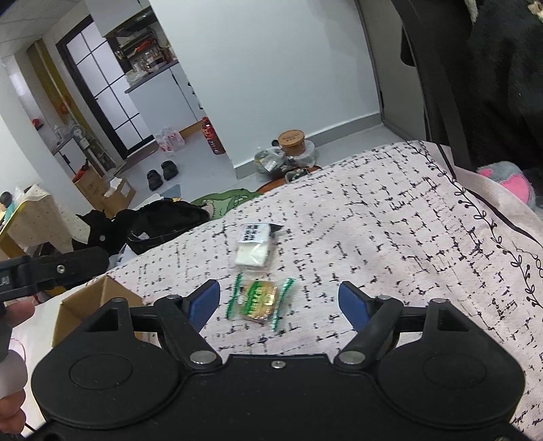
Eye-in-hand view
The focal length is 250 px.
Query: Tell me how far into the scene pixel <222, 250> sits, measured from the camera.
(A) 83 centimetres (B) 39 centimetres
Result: B
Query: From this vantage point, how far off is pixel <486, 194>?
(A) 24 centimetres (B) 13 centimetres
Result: A
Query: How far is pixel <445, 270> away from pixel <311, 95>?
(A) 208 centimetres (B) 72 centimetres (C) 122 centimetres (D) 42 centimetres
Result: C
